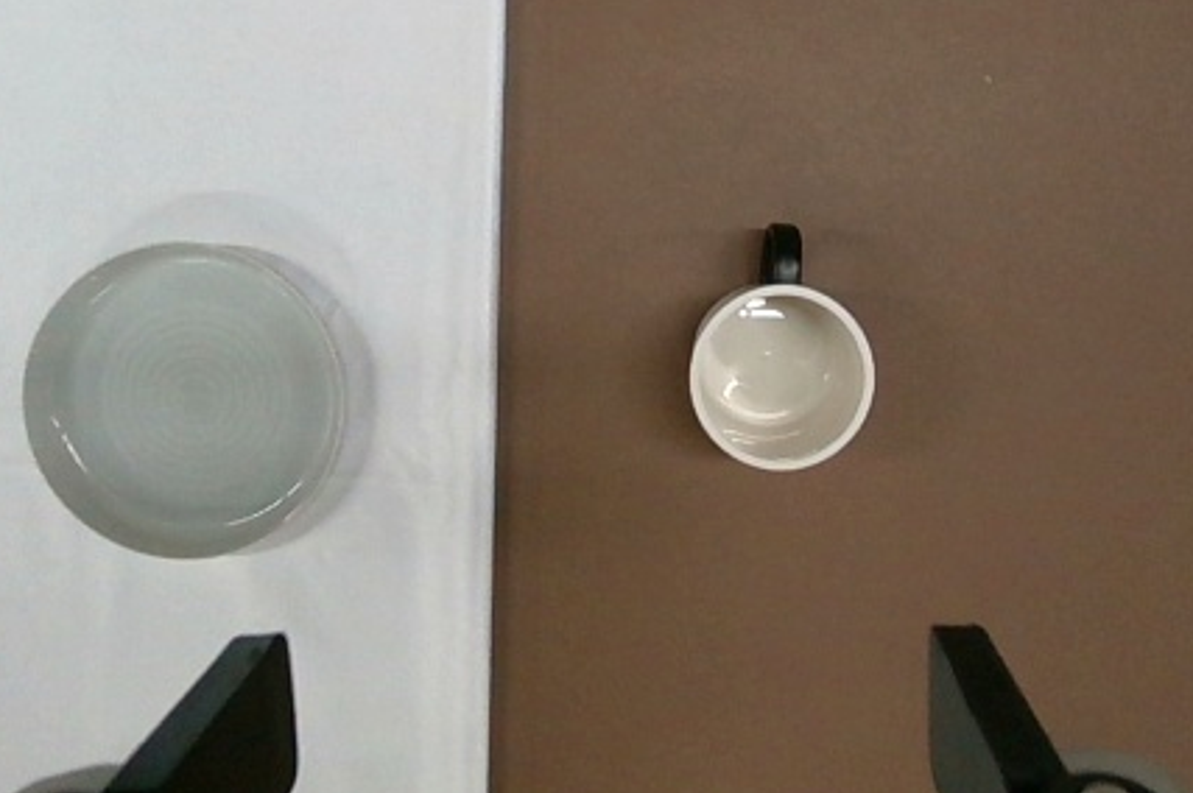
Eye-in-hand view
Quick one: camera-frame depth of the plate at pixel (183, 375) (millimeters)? About 624 millimeters
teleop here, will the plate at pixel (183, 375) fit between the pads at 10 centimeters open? Nope
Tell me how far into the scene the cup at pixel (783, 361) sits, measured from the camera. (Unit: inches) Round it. About 25 inches
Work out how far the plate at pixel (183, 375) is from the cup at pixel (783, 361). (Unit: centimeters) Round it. About 35 centimeters
